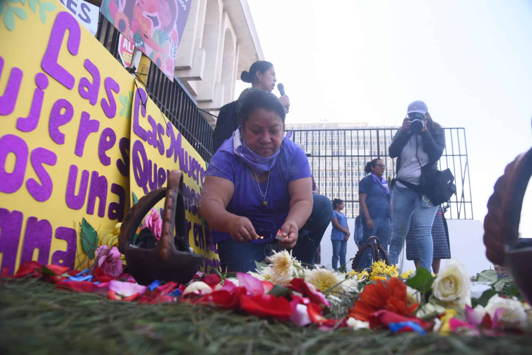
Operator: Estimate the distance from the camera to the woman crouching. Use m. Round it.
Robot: 2.3 m
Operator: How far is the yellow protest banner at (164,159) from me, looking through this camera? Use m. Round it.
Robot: 2.2 m
